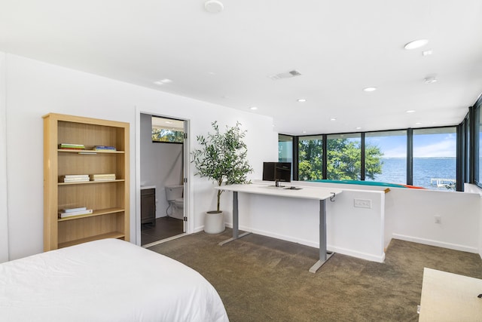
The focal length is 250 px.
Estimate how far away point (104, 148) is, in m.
3.178
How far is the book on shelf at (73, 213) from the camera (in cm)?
291.0
